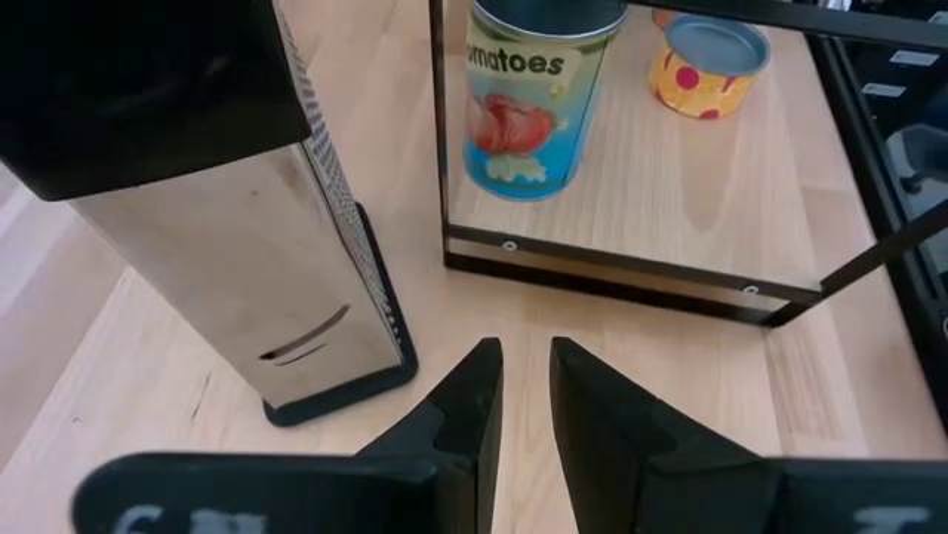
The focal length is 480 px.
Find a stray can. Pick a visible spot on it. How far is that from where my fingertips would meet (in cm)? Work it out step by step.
Where the fingertips would meet: at (522, 355), depth ~ 11.0 cm
Stray can: at (535, 60), depth ~ 19.6 cm
Ahead = object depth - fingertip depth = 19.6 - 11.0 = 8.6 cm
Right of the fingertips ~ 1.3 cm
Down from the fingertips ~ -10.6 cm
Straight-line distance = sqrt(ahead**2 + right**2 + down**2) = sqrt(8.6**2 + 1.3**2 + (-10.6)**2) = 13.7 cm
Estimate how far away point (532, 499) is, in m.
0.229
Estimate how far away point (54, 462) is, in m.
0.223
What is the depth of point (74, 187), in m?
0.095
